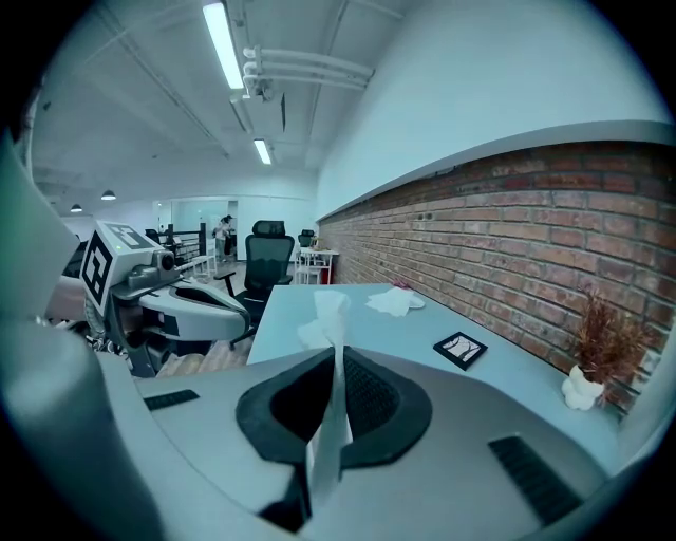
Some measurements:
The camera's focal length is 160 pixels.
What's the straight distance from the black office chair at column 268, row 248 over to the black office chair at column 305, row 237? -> About 248.9 centimeters apart.
